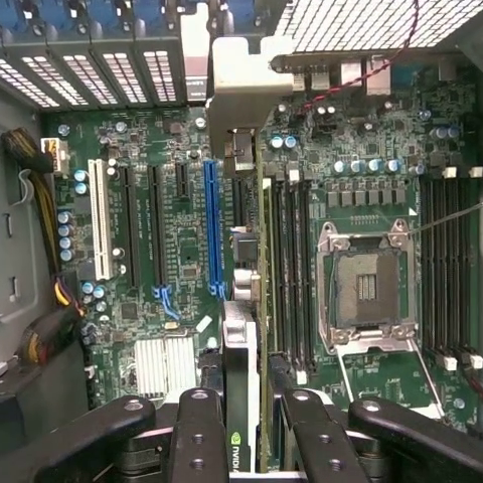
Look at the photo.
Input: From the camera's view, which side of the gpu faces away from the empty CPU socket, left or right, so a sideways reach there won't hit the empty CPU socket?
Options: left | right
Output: left
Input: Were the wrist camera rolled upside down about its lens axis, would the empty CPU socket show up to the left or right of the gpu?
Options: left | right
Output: left
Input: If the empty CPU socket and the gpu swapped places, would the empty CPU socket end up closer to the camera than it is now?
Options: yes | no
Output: yes
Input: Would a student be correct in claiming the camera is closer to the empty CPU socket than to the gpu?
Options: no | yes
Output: no
